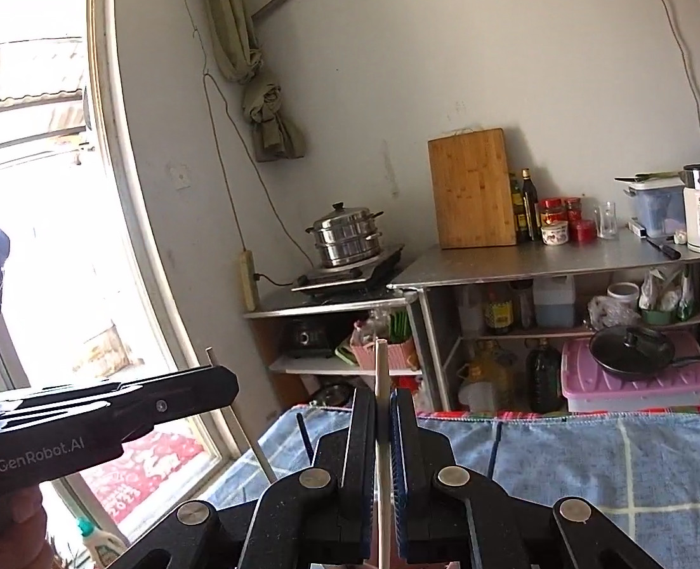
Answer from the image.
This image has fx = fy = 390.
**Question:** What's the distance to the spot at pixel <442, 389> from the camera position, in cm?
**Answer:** 128.8 cm

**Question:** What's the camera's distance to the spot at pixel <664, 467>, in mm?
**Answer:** 291 mm

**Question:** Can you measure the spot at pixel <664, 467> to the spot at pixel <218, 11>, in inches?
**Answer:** 78.8 in

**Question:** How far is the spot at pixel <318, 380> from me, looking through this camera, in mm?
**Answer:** 1703 mm

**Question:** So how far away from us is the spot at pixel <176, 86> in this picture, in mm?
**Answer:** 1291 mm

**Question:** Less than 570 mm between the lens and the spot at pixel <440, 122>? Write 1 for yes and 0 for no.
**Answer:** 0

